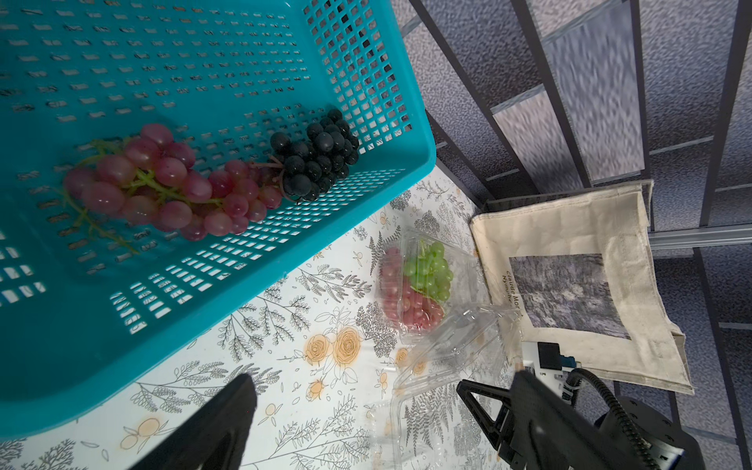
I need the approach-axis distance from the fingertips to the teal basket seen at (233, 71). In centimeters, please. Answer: 23.3 centimeters
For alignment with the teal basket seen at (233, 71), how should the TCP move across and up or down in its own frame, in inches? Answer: 5.6 inches to the left, 4.1 inches up
